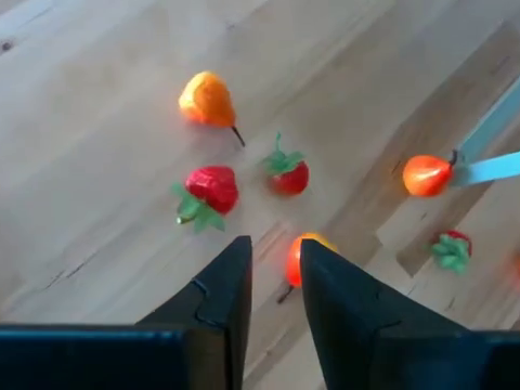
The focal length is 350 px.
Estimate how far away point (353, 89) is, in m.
0.26
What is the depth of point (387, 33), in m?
0.28
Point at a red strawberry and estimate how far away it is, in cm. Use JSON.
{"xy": [286, 166], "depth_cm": 22.8}
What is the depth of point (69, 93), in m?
0.22
